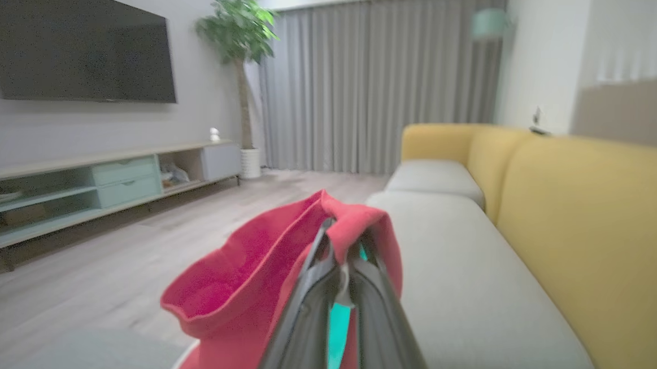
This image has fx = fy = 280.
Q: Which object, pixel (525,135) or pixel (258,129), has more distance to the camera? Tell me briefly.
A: Pixel (258,129), it's more distant.
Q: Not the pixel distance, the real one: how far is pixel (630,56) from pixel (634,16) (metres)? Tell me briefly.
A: Straight line: 0.18 m.
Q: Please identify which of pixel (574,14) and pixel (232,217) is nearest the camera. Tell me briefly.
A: Pixel (574,14) is closer to the camera.
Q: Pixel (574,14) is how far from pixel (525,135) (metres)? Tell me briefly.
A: The distance is about 0.69 m.
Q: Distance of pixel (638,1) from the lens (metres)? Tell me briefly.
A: About 1.15 m.
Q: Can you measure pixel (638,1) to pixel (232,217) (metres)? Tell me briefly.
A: 2.58 m
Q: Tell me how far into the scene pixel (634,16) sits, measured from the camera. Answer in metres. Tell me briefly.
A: Close to 1.16 m.
